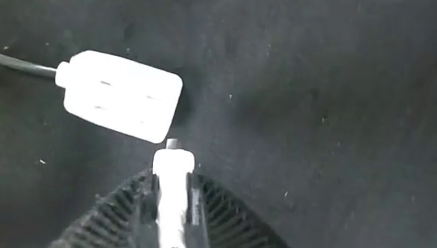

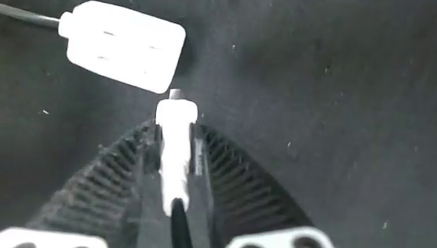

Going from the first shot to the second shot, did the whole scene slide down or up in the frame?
up

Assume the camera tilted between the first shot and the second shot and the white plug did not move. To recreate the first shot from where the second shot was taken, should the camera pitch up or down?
up

